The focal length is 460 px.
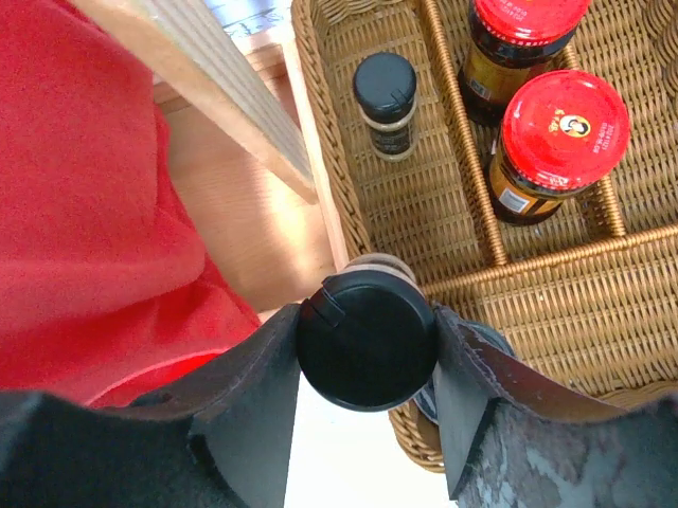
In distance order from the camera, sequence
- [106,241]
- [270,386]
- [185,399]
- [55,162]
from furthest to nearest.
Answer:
1. [106,241]
2. [55,162]
3. [270,386]
4. [185,399]

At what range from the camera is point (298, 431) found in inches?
15.20

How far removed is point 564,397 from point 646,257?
1.130 ft

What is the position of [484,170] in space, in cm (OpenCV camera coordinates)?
(11.3, -6.4, 35.0)

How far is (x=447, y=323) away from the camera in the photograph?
120 mm

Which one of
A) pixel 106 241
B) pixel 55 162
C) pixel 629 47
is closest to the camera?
pixel 55 162

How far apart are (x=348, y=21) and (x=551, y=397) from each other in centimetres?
40.6

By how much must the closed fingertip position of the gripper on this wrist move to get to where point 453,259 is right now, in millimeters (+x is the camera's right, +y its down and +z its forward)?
(86, -14, 225)

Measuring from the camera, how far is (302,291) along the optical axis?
0.393 meters

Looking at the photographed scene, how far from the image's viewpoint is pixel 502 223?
369mm

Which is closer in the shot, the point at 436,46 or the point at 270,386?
the point at 270,386

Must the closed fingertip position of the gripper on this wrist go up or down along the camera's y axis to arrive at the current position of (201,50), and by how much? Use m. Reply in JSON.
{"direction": "up", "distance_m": 0.099}

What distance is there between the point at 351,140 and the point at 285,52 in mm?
86

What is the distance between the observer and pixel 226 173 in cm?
41.7

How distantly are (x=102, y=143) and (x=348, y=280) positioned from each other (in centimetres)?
17.2

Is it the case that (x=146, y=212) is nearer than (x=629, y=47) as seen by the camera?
Yes

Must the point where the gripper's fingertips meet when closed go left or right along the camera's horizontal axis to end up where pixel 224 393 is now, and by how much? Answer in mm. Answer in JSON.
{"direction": "left", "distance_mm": 28}

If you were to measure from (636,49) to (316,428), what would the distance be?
1.352 ft

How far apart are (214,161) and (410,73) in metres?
0.208

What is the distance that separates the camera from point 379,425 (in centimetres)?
37.4

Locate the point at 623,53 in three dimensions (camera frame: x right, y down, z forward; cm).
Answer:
(23.6, -16.7, 36.5)

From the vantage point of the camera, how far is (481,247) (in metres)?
0.362

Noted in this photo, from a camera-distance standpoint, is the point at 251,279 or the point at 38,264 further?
the point at 251,279

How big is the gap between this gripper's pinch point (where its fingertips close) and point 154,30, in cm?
11.4

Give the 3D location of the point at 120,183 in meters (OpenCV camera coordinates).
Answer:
(-0.114, -0.037, 0.247)

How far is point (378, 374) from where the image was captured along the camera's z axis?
128mm

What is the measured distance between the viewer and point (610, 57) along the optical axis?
36.7cm
